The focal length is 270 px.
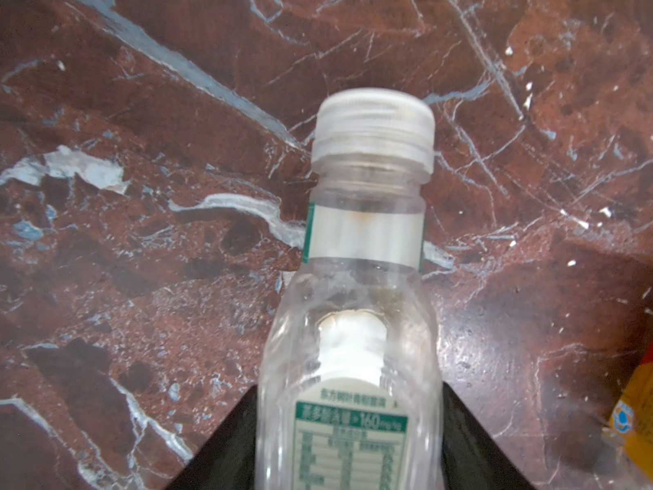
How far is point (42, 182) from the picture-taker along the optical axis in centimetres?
12.4

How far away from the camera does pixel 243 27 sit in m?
0.109

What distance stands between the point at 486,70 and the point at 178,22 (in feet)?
0.399

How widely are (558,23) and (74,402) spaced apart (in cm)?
26.7

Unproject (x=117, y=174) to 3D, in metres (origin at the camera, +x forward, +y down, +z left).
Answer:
(0.122, -0.027, 0.086)

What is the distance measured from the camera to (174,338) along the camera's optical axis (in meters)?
0.135

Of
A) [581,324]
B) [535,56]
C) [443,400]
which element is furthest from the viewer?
[581,324]

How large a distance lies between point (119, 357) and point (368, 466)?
0.127 metres

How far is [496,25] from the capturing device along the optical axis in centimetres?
10.3

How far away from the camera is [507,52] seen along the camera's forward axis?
10.5cm

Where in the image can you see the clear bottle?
[365,297]

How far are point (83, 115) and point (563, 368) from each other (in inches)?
9.51

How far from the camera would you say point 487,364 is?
0.131 meters

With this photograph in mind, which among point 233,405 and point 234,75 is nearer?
point 234,75

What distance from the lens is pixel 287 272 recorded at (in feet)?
0.415

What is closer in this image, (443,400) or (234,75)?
(443,400)

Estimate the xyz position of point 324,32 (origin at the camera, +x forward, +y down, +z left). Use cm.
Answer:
(10.7, -7.7, 0.0)

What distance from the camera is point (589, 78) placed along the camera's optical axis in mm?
105
